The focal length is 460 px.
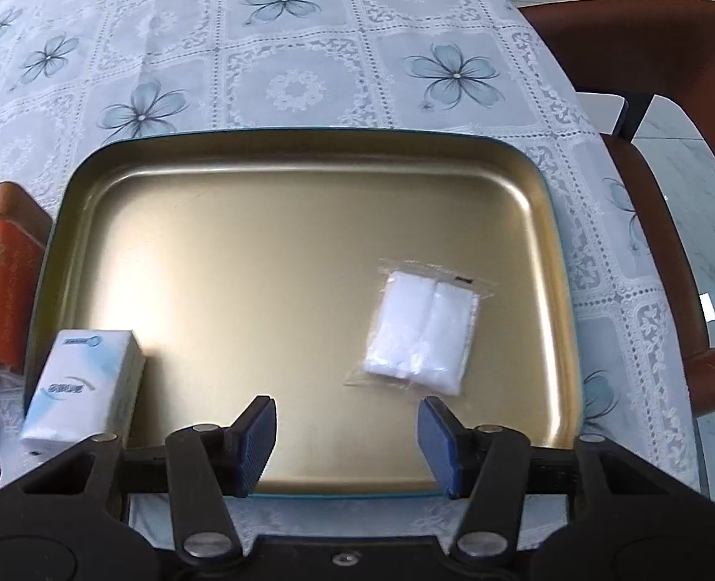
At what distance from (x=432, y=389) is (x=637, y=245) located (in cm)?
18.8

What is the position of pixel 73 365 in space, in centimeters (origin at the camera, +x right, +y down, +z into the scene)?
(-15.3, 4.0, 21.7)

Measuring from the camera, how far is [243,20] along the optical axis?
373 mm

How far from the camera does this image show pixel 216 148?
0.29 meters

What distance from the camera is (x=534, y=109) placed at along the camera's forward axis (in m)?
0.34

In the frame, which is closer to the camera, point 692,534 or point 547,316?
point 692,534

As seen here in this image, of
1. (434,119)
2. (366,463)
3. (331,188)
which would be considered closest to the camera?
(366,463)

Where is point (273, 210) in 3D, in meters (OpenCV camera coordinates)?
(-0.053, -0.051, 0.292)

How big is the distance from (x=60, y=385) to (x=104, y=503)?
18.4 centimetres

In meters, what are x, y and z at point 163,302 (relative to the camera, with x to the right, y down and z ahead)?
(-0.118, 0.007, 0.269)

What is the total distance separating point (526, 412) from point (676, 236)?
2.123 feet

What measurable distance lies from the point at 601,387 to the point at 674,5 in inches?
24.14

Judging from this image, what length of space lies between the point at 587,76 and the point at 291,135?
561 mm

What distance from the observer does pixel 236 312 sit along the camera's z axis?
0.878 ft

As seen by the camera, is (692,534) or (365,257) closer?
(692,534)

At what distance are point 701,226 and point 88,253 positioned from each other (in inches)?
62.99

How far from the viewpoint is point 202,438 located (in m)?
0.10

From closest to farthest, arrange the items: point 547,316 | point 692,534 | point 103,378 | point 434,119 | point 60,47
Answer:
point 692,534 < point 103,378 < point 547,316 < point 434,119 < point 60,47

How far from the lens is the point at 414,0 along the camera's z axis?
390mm

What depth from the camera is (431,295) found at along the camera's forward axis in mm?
252

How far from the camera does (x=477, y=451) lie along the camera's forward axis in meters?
0.10

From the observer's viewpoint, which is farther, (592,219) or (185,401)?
(592,219)

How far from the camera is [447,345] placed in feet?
0.79
